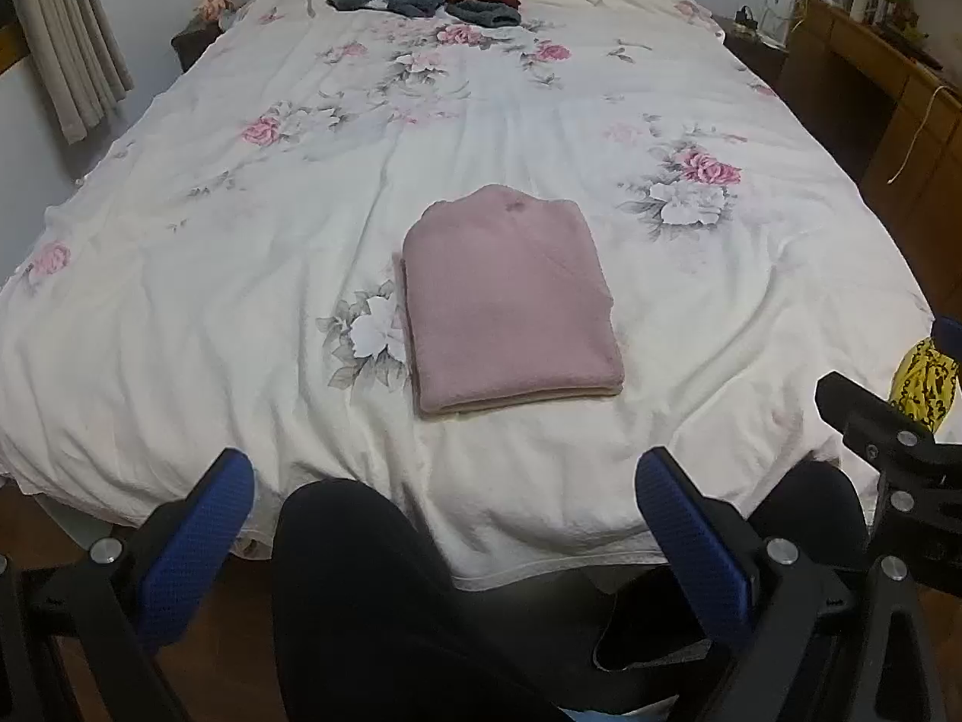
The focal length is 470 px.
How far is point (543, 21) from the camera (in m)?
1.15
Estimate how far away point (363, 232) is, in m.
0.62
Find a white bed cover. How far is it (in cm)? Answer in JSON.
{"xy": [207, 298], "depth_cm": 54.1}
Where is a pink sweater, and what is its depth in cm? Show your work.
Position in the image: (508, 301)
Endpoints: (406, 306), (605, 283)
Size in the image = √((605 - 406)² + (306 - 283)²) = 200 px
Actual size ≈ 22.1 cm
Distance from the camera = focal length × actual size / size in the image = 470 × 22.1 / 200 = 51.9 cm
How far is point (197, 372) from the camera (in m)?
0.48
